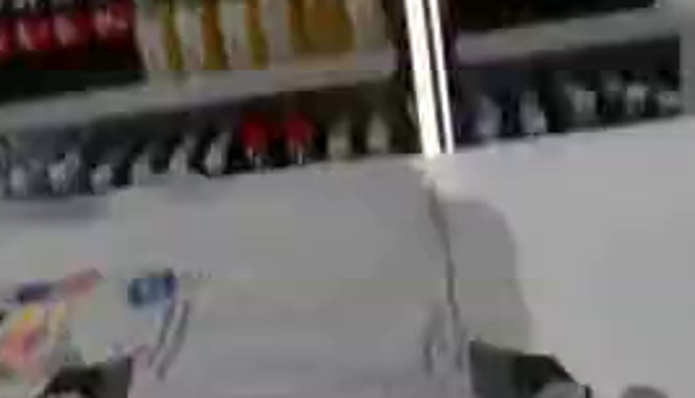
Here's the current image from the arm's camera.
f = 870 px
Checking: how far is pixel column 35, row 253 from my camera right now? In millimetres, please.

Maybe 569 mm.

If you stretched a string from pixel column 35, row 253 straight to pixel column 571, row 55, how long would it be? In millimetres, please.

Best guess: 1064 mm.

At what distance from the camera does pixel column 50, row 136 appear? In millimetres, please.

It's 1521 mm away.

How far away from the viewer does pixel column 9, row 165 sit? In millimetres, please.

1523 mm, roughly.

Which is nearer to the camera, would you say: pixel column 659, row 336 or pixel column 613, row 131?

Pixel column 659, row 336 is closer.

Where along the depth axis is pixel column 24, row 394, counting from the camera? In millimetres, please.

Depth: 421 mm.

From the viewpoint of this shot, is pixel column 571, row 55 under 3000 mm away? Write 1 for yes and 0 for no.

1

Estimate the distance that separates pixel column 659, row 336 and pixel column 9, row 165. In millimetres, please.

I'd say 1356 mm.

